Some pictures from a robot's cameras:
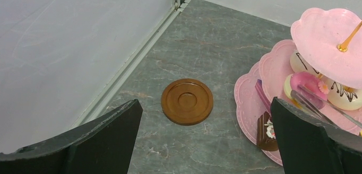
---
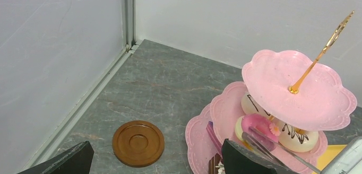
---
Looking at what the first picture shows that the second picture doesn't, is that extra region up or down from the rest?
down
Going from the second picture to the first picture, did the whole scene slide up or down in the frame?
up
